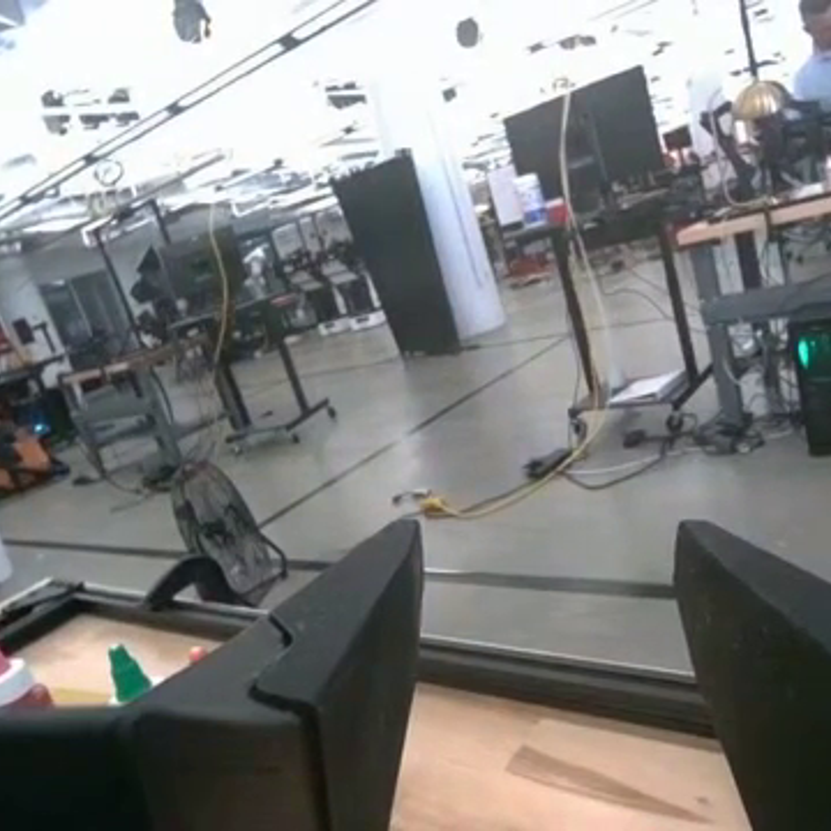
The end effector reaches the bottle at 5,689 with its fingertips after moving 266 mm left, 220 mm down and 227 mm forward.
